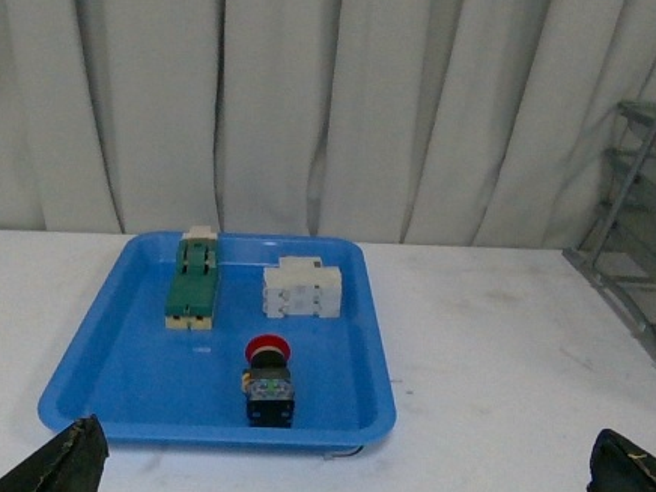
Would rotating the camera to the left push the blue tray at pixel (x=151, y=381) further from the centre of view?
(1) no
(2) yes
1
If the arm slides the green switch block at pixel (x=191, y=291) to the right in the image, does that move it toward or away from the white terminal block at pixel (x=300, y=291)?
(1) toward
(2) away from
1
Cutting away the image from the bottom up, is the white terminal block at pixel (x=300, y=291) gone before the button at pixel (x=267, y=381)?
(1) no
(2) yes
1
